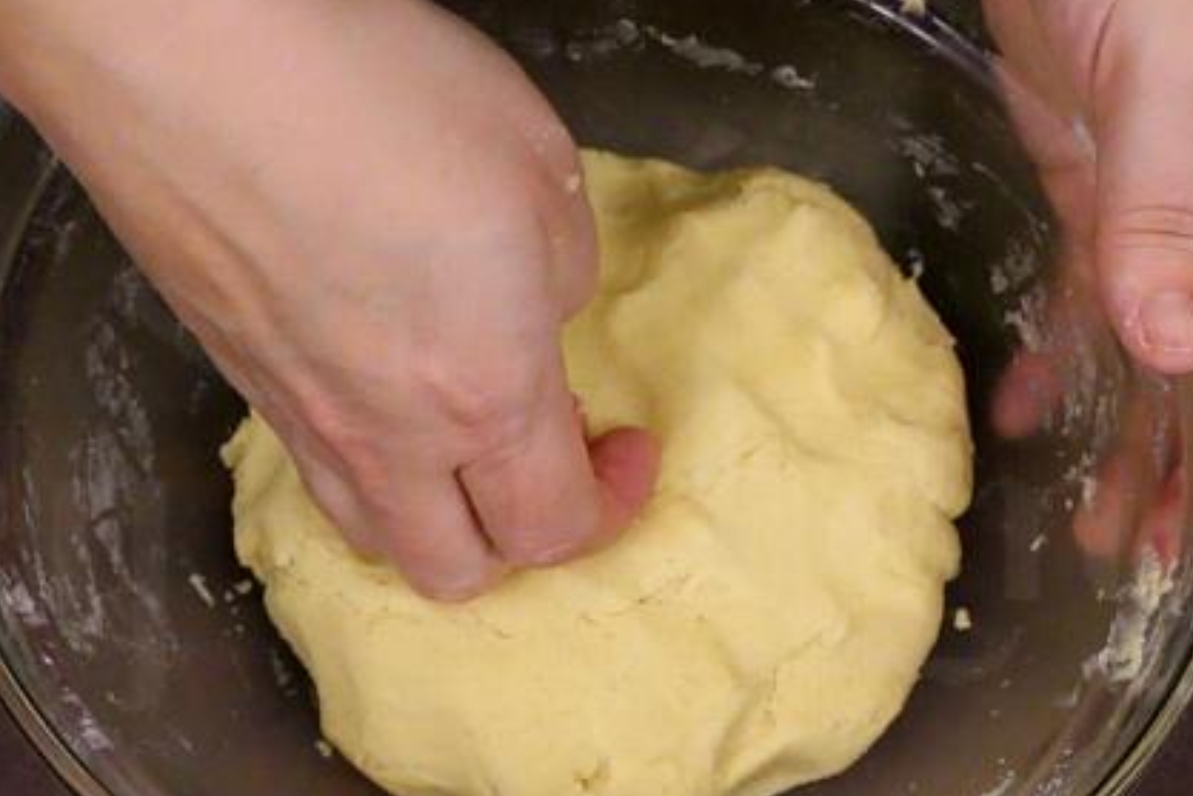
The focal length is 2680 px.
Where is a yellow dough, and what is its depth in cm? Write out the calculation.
Pixel: (709, 557)
Edge pixels: (395, 791), (920, 295)
Size in the image = sqrt((920 - 395)^2 + (791 - 295)^2) = 722 px
True size ≈ 14.5 cm
Depth = focal length * true size / size in the image = 2680 * 14.5 / 722 = 53.8 cm
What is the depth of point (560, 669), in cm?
52.9
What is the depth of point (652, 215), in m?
0.568
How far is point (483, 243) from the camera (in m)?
0.428
